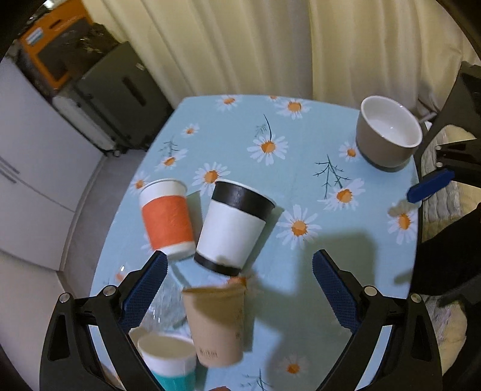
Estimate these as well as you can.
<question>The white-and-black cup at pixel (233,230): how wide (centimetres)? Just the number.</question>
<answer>6.1</answer>
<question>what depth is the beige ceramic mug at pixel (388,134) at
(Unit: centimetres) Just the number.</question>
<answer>20.8</answer>
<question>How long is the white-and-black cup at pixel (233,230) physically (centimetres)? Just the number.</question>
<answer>9.1</answer>
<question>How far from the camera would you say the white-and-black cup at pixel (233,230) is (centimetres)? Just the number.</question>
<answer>17.8</answer>
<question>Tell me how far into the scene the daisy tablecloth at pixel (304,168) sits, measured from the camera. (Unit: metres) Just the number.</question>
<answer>0.248</answer>
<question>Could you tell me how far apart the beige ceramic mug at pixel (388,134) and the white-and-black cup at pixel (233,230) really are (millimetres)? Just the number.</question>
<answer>271</answer>
